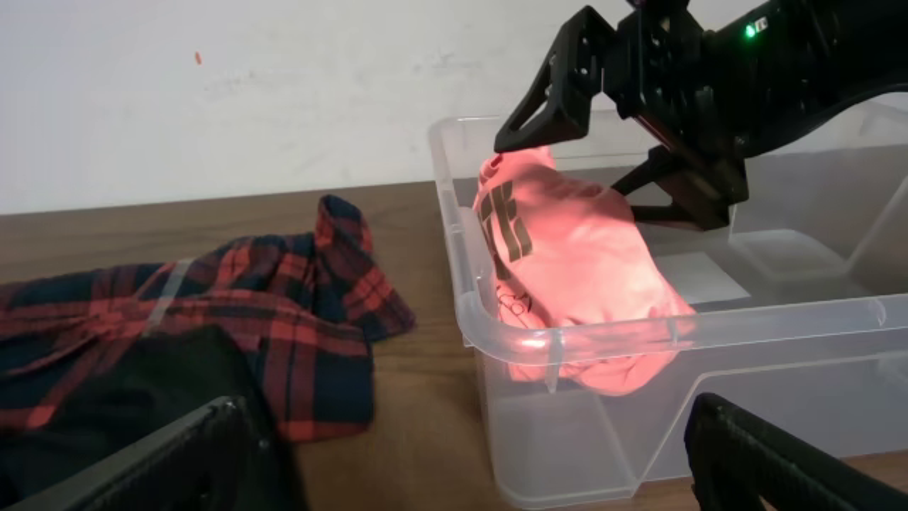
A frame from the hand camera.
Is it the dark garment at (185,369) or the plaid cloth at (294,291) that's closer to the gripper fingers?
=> the dark garment
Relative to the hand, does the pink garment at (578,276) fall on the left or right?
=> right
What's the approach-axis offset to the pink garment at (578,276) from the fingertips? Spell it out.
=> fifteen centimetres
